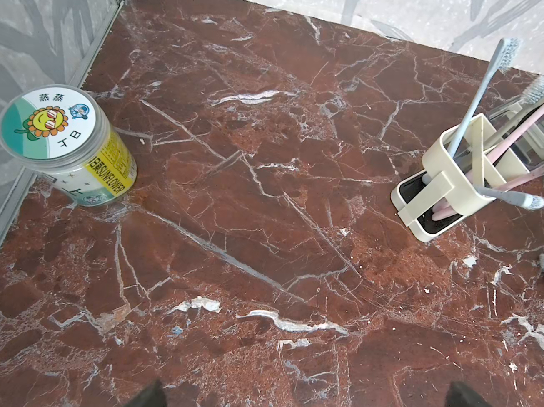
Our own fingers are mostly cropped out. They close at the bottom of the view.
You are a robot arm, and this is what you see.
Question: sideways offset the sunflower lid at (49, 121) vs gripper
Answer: left 9.2 inches

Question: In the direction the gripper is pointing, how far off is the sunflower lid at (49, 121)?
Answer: roughly 8.3 inches

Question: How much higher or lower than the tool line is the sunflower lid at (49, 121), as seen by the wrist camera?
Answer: up 2.5 inches

